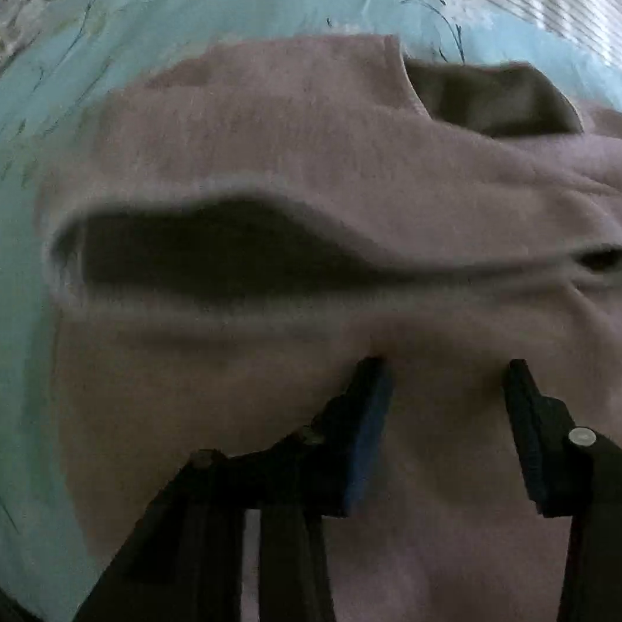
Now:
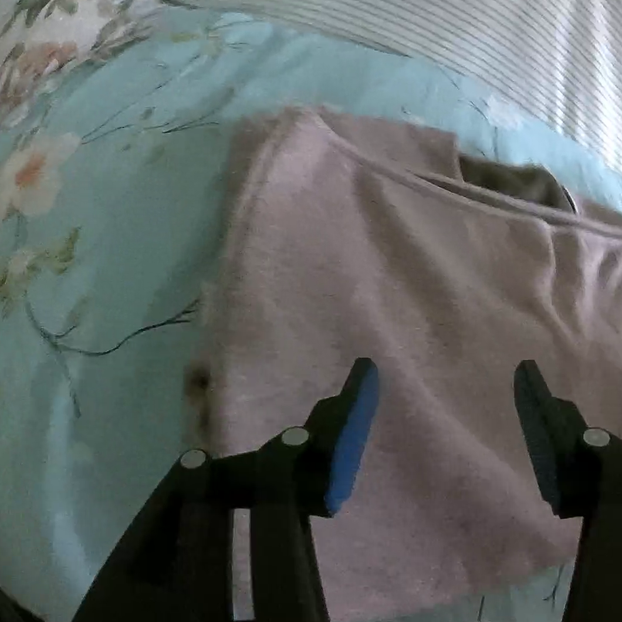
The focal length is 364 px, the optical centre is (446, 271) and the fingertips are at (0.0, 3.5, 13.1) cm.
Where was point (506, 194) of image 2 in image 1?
[479, 102]
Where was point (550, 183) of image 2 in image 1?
[539, 83]
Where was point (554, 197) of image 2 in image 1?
[546, 98]
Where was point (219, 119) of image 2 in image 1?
[94, 95]
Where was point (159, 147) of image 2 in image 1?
[33, 159]
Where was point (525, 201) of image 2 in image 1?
[507, 108]
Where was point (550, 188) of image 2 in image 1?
[539, 88]
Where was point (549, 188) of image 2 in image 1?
[538, 88]
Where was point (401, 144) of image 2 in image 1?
[323, 61]
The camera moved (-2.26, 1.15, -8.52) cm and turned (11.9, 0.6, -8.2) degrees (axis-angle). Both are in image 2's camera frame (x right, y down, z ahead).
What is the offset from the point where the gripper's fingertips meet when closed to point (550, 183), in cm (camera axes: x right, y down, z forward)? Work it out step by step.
Match in image 1: (539, 83)
Lens distortion: too large to triangulate
Depth ≈ 33.1 cm
Right of the camera ≈ 10.0 cm
Down from the camera ≈ -8.4 cm
Offset = (right, down, depth) - fingertips = (10.0, -8.4, 33.1) - (0.0, 3.5, 13.1) = (10.0, -11.9, 20.0) cm
Between the fingers? no
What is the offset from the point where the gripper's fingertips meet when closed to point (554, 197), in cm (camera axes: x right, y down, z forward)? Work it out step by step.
Match in image 1: (546, 98)
Lens distortion: too large to triangulate
Depth ≈ 33.0 cm
Right of the camera ≈ 10.2 cm
Down from the camera ≈ -7.1 cm
Offset = (right, down, depth) - fingertips = (10.2, -7.1, 33.0) - (0.0, 3.5, 13.1) = (10.2, -10.6, 19.9) cm
Between the fingers? no
